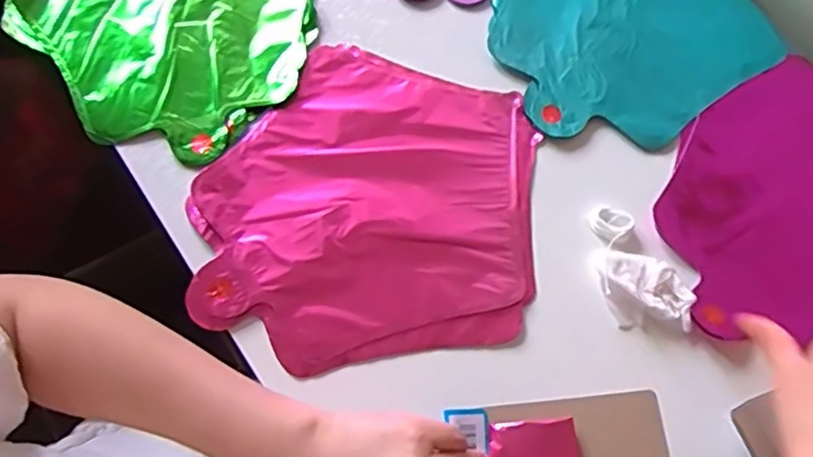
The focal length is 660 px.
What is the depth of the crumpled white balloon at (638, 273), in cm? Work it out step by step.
Endpoints: (592, 209), (688, 333)
Actual span ≈ 11.0 cm
Span in the image = √((688 − 592)² + (333 − 209)²) = 157 px
Depth = focal length × actual span / span in the image = 660 × 11.0 / 157 = 46.2 cm
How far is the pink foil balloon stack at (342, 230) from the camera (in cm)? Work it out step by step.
Endpoints: (184, 210), (528, 210)
Actual span ≈ 25.2 cm
Span in the image = 528 − 184 = 344 px
Depth = focal length × actual span / span in the image = 660 × 25.2 / 344 = 48.3 cm
